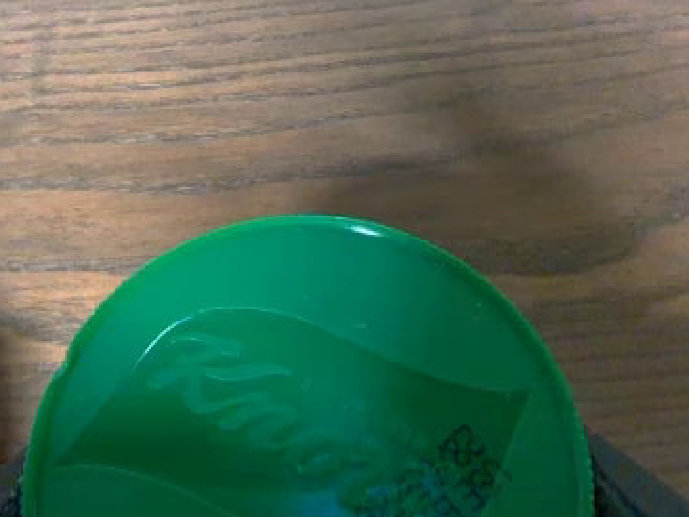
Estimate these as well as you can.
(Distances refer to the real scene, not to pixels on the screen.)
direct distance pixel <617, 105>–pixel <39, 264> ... 17.4 cm
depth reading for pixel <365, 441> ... 6.5 cm
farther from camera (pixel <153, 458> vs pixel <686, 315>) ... pixel <686, 315>
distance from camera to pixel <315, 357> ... 6.8 cm
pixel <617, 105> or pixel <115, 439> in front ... pixel <115, 439>
